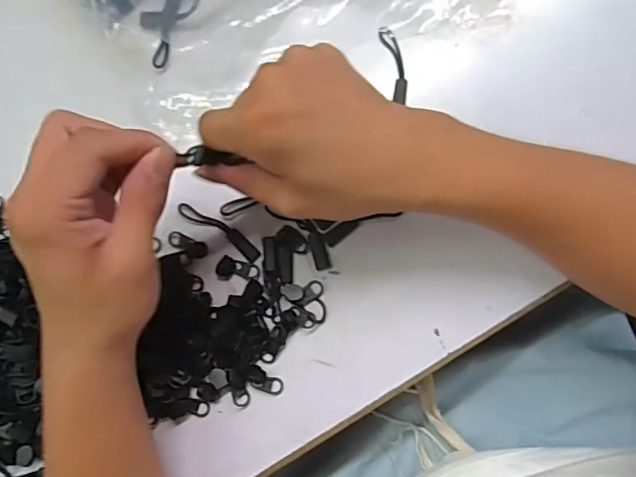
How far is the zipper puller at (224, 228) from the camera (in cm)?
31.7
